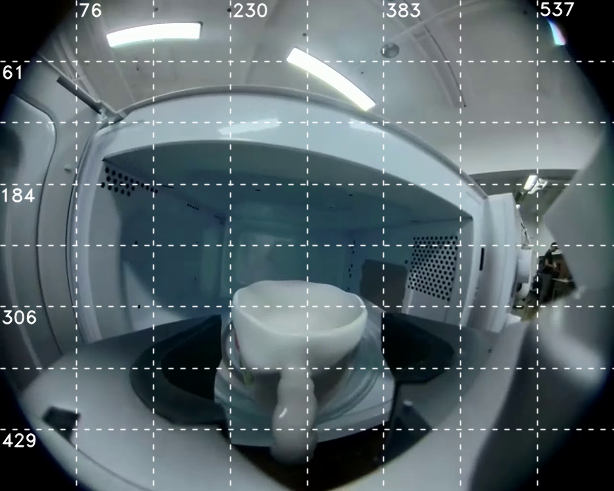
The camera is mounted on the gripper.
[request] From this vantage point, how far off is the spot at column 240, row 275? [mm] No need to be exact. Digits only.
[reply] 314
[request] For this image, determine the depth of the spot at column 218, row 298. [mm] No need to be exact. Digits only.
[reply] 286
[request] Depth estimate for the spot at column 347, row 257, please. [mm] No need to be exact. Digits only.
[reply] 331
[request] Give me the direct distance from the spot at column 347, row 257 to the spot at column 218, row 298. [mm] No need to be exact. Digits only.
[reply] 312
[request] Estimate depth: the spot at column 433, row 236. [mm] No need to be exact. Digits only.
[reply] 133
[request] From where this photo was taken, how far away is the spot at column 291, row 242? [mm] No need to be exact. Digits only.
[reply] 329
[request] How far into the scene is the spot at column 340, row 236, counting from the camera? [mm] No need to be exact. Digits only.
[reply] 341
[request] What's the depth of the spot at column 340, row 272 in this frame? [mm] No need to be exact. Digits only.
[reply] 346
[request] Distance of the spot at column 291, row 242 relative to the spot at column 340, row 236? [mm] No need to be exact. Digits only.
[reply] 117
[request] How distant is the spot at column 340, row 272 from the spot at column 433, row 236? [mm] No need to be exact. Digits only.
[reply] 235
